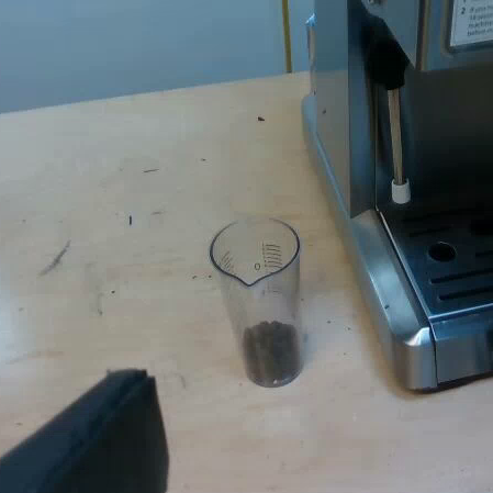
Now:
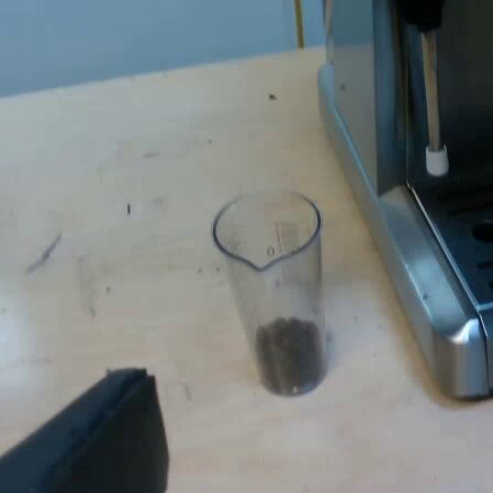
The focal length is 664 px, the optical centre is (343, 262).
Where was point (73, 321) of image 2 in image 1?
[82, 319]
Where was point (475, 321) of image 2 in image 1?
[427, 328]
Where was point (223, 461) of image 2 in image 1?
[213, 441]
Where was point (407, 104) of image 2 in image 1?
[377, 142]
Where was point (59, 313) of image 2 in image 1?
[70, 312]
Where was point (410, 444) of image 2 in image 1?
[371, 429]
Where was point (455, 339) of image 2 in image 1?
[409, 343]
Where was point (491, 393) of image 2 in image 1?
[439, 387]
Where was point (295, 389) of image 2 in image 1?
[276, 381]
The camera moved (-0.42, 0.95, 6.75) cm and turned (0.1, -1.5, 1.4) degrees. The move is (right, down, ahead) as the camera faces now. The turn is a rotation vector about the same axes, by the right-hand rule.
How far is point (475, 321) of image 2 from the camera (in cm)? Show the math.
In image 1: (427, 328)
Lens distortion: small
Corrected for the turn = (427, 328) rotated by (-0.1, 1.5, -1.4) degrees = (446, 327)
Shift in x = 446 − 475 = -29 px
Pixels from centre = 446 − 343 = 103 px
Depth = (focal length × move right − pixels from centre × move ahead) ÷ shift = (664 × (-0.42) − 103 × 6.75) ÷ (-29) = (-278.88 − 695.25) ÷ (-29) = -974.13 ÷ (-29) = 33.6 cm
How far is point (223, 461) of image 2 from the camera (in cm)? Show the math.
In image 1: (213, 441)
Lens distortion: small
Corrected for the turn = (213, 441) rotated by (-0.1, 1.5, -1.4) degrees = (235, 444)
Shift in y = 444 − 461 = -17 px
Pixels from centre = 444 − 262 = 182 px
Depth = (focal length × move down − pixels from centre × move ahead) ÷ shift = (664 × 0.95 − 182 × 6.75) ÷ (-17) = (630.8 − 1228.5) ÷ (-17) = -597.7 ÷ (-17) = 35.2 cm
